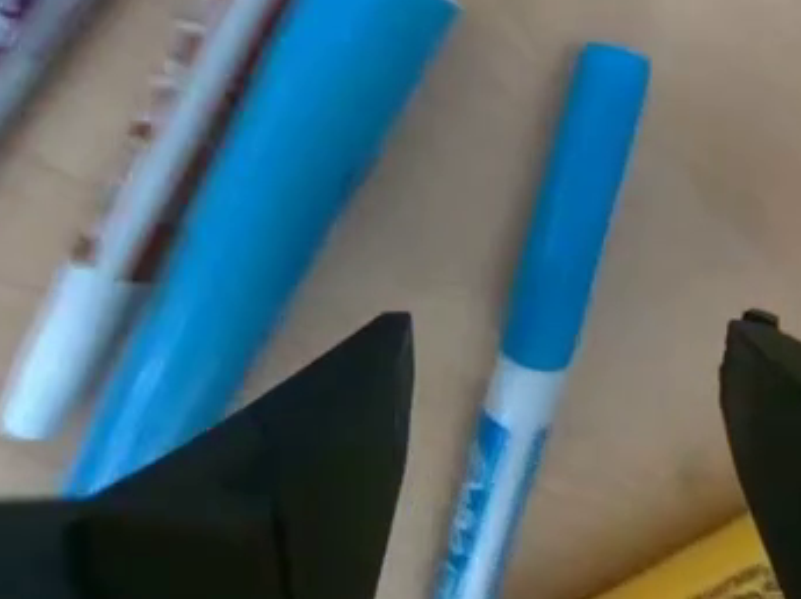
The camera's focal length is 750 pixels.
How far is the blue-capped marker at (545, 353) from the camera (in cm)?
11.2
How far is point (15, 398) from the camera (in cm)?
11.3
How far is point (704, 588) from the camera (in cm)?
13.3
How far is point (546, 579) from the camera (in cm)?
14.3
